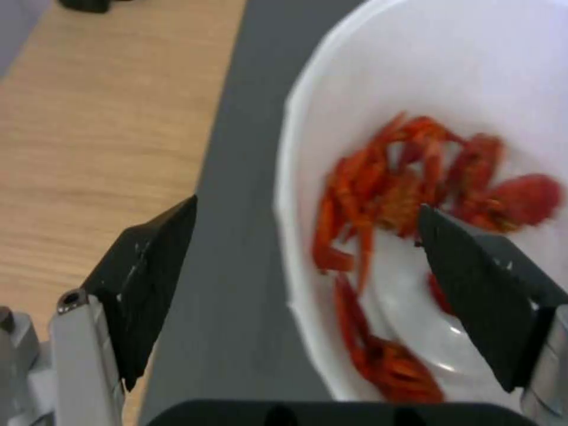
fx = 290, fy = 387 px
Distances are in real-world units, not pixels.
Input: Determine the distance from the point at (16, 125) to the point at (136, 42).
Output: I get 12.8 centimeters.
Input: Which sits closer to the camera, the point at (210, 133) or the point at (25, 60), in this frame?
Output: The point at (210, 133) sits closer.
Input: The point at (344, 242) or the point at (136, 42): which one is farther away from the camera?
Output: That would be the point at (136, 42).
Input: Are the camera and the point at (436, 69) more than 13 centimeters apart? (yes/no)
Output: yes
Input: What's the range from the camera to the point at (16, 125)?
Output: Maybe 26.9 centimeters.
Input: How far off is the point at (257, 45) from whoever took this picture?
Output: Its depth is about 29.5 centimeters.
